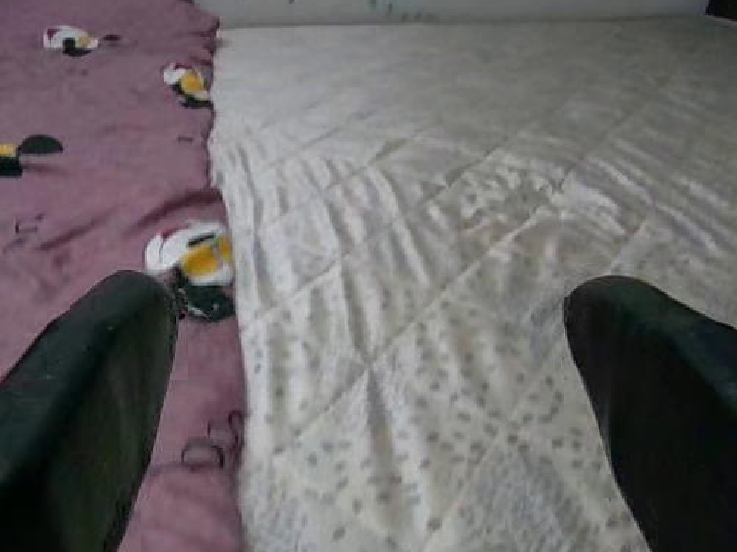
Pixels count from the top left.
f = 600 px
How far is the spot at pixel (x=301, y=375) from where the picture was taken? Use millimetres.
Approx. 407mm.

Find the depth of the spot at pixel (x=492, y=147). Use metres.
Approx. 0.752m.

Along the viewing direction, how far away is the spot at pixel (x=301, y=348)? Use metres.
Approx. 0.429m.

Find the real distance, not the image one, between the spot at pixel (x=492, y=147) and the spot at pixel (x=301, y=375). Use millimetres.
Approx. 458mm.

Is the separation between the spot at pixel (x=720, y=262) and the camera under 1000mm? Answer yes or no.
Yes.

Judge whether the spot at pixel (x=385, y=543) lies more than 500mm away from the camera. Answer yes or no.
No.

